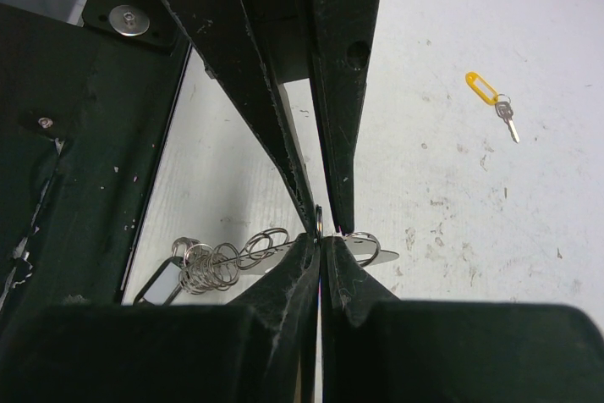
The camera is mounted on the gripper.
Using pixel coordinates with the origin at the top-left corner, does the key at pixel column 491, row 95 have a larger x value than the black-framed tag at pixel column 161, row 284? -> yes
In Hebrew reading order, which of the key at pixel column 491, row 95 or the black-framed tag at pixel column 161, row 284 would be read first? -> the key
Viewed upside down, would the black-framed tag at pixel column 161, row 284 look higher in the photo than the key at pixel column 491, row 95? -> yes
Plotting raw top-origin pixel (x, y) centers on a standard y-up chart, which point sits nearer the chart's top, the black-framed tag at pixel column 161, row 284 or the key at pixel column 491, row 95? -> the black-framed tag
